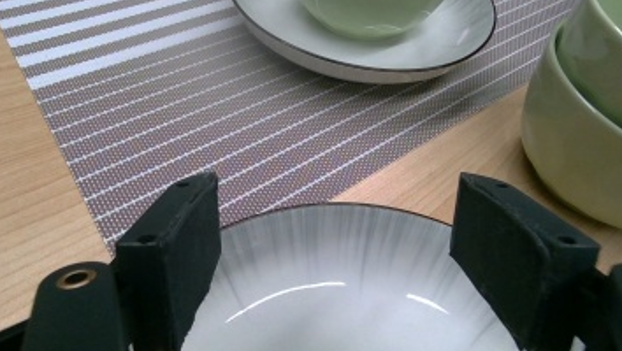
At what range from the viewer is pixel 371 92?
0.243 meters

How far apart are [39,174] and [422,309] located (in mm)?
186

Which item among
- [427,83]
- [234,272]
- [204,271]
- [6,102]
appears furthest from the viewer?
[427,83]

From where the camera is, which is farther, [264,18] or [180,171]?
[264,18]

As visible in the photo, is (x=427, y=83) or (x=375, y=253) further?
(x=427, y=83)

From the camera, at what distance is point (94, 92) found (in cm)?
21.7

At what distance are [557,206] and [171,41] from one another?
25.2 centimetres

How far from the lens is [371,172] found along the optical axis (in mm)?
204

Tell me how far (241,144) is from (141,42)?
111 mm

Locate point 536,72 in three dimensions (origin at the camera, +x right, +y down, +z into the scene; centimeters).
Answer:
(11.1, -5.1, 19.0)

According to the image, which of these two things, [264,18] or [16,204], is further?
[264,18]

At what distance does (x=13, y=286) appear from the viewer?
0.489 feet

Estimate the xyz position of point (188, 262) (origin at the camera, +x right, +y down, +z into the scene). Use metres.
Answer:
(-0.025, 0.018, 0.076)

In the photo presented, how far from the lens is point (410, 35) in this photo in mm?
272

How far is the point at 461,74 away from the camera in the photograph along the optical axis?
26.4cm

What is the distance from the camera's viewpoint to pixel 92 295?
0.059 metres

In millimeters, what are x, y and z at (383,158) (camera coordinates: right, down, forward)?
(40, -9, 211)

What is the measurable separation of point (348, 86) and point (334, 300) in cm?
14.3

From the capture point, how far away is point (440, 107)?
24.1 cm

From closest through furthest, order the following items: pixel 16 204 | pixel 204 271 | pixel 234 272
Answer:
pixel 204 271 < pixel 234 272 < pixel 16 204

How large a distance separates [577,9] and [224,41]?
19.7cm

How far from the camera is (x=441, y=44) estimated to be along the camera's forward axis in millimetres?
265

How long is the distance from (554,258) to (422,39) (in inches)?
9.27
